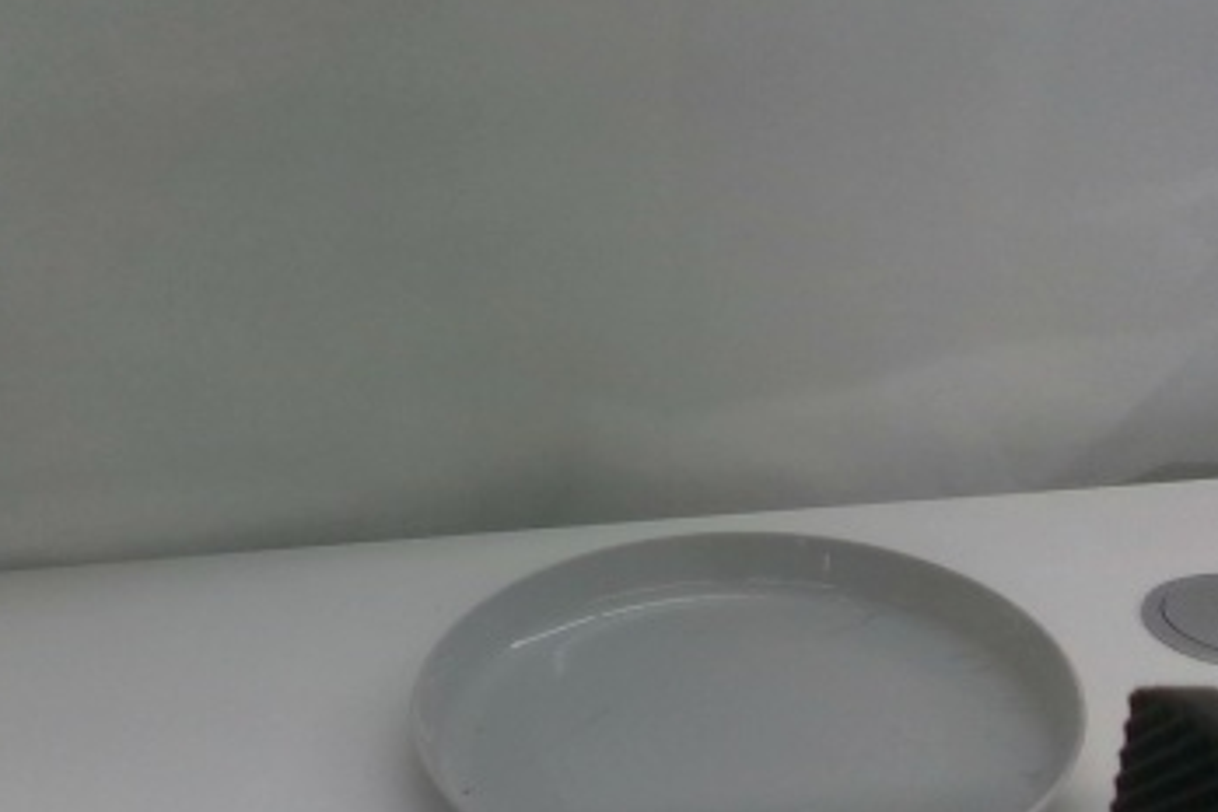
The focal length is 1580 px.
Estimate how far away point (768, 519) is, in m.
0.607
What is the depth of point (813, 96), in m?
0.566
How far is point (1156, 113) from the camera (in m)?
0.576
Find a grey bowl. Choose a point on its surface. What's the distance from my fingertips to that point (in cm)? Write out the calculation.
Where the fingertips would meet: pixel (491, 810), depth: about 11.9 cm
Grey bowl: pixel (743, 726), depth: about 46.4 cm
Forward = object depth - fingertip depth = 46.4 - 11.9 = 34.5 cm
Right of the fingertips: about 9.3 cm
Down from the fingertips: about 6.7 cm
Distance = sqrt(forward^2 + right^2 + down^2) = sqrt(34.5^2 + 9.3^2 + 6.7^2) = 36.4 cm
